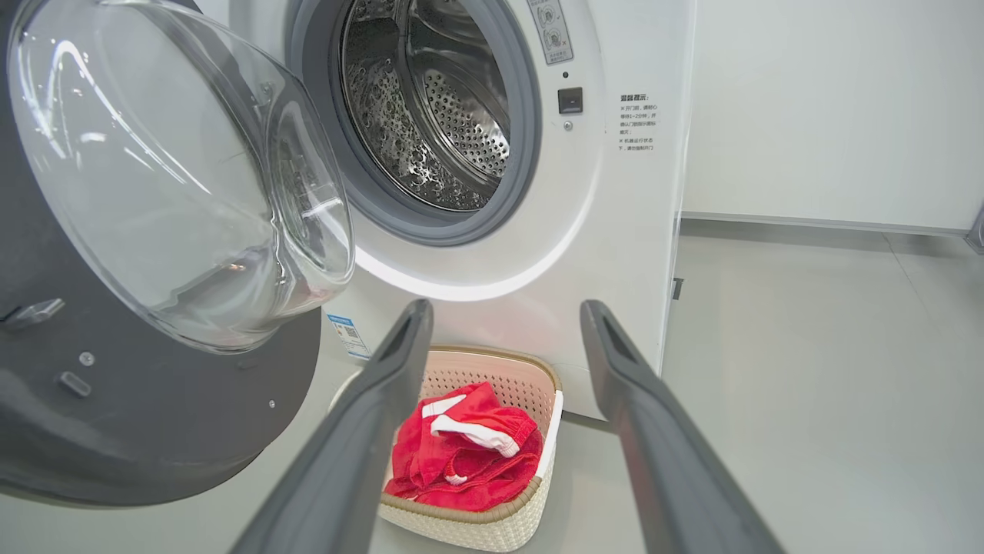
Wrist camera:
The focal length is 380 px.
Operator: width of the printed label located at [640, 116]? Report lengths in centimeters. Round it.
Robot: ~3 centimeters
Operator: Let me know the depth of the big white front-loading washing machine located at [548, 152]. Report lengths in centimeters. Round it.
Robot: ~36 centimeters
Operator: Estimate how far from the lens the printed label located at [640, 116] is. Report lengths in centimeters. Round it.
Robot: ~29 centimeters
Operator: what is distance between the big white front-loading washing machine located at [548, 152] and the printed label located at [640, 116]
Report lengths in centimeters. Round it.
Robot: ~9 centimeters
